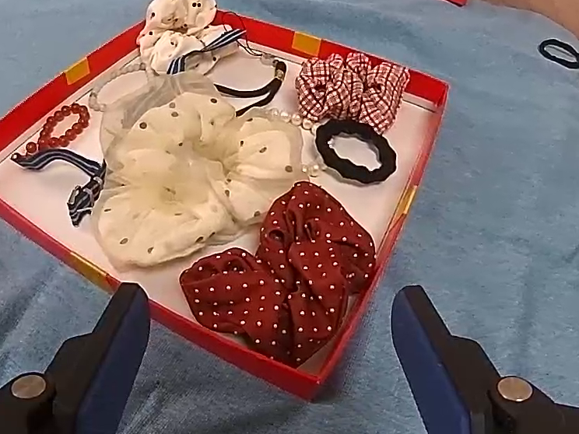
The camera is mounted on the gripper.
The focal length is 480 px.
### Image-space vertical direction needed to move the red plaid scrunchie seen at (358, 89) onto the dark red dotted scrunchie seen at (285, 295): up or down?
down

### Is the red plaid scrunchie seen at (358, 89) more than 53 mm in width? Return a boolean.
true

### Camera-relative depth: does the dark red dotted scrunchie seen at (285, 295) move closer or farther to get to the red plaid scrunchie seen at (358, 89)?
farther

